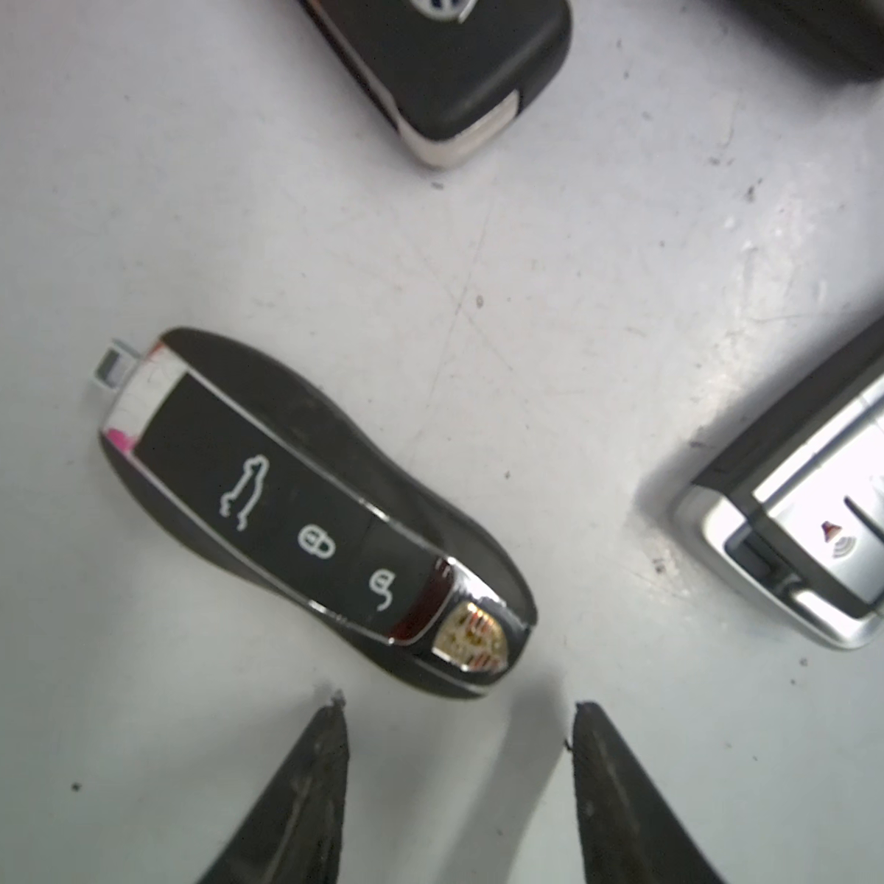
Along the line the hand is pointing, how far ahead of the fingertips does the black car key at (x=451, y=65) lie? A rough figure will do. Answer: 3 cm
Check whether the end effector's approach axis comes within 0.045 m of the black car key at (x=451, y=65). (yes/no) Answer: no
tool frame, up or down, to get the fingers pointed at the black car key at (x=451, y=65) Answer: up
